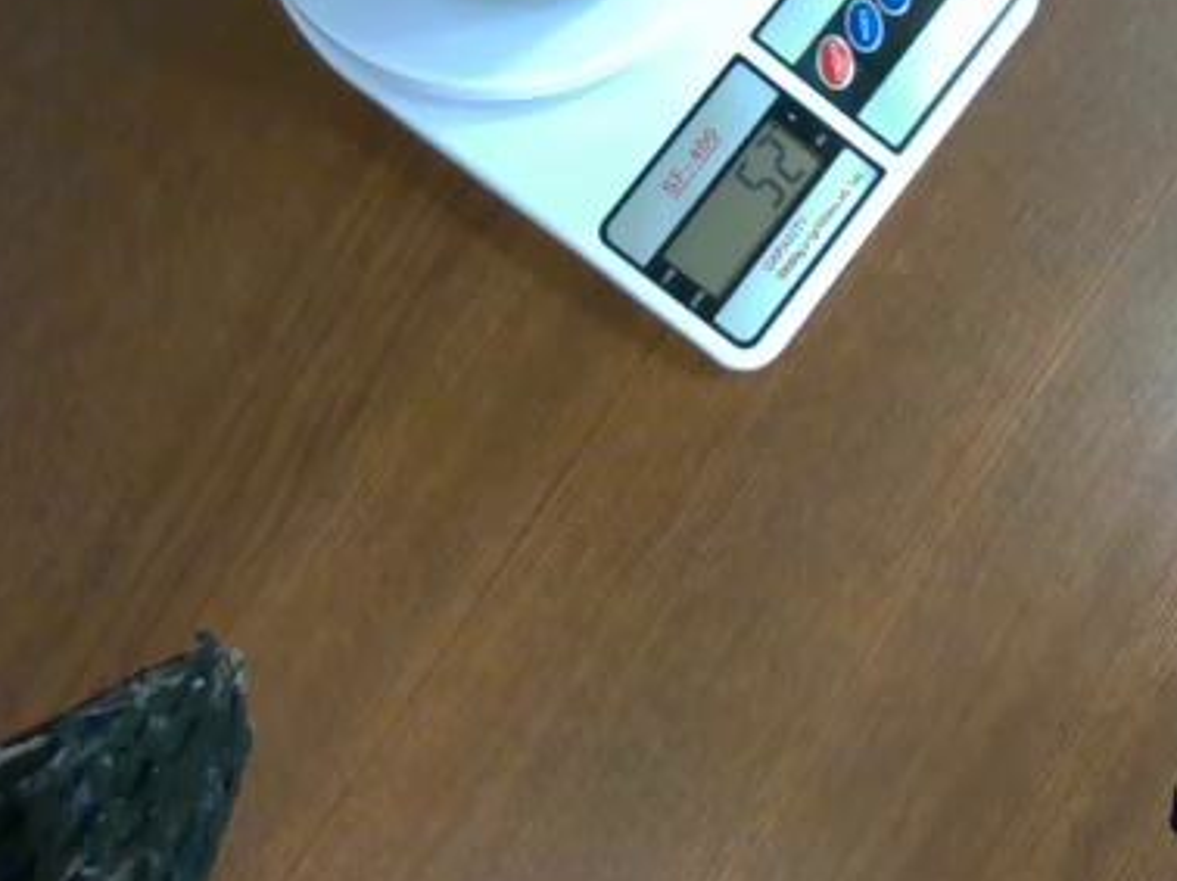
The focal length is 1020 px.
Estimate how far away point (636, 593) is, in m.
0.297
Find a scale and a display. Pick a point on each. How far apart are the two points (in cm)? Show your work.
Scale: at (692, 82), depth ≈ 29.2 cm
Display: at (776, 169), depth ≈ 29.4 cm
Offset in the image plane ≈ 3.5 cm
Depth offset = 29.4 − 29.2 = 0.2 cm
Distance = √(offset in the image plane² + depth offset²) = √(3.5² + 0.2²) = 3.5 cm
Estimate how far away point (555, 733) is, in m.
0.292
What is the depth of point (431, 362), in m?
0.304
